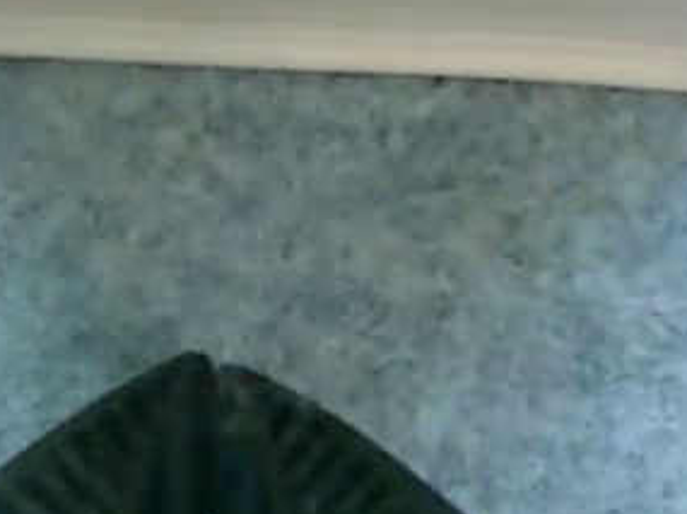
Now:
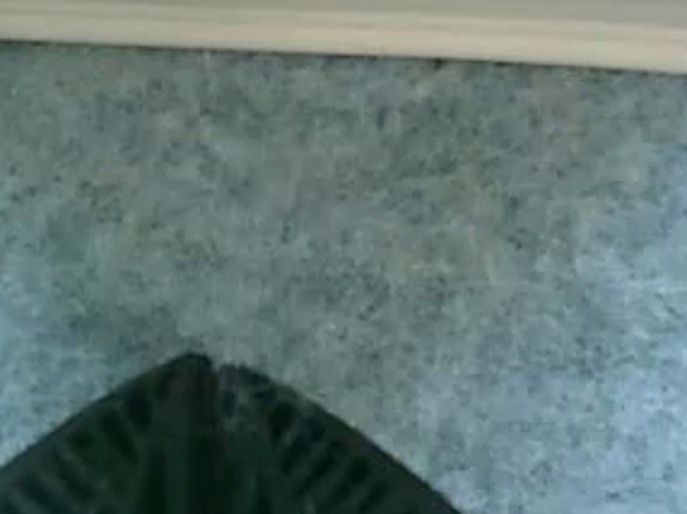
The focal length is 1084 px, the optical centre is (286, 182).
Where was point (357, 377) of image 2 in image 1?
[359, 393]
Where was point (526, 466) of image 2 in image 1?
[526, 482]
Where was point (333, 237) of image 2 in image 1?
[335, 254]
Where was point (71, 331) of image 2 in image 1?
[73, 347]
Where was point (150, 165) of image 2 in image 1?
[153, 181]
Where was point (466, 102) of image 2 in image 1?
[467, 119]
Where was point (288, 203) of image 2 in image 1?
[289, 220]
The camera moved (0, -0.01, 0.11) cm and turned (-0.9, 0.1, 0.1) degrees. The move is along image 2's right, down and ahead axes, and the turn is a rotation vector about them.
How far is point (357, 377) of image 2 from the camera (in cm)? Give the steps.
Match in image 1: (359, 393)
Lens distortion: small
Without the rotation = (359, 393) rotated by (0.9, -0.1, -0.1) degrees = (357, 375)
Shift in y = 375 - 377 = -2 px, too small to triangulate
Depth by eye ≈ 14.1 cm
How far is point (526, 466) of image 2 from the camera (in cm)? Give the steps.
Match in image 1: (526, 482)
Lens distortion: small
Without the rotation = (526, 482) rotated by (0.9, -0.1, -0.1) degrees = (524, 463)
Shift in y = 463 - 466 = -3 px, too small to triangulate
Depth by eye ≈ 13.7 cm
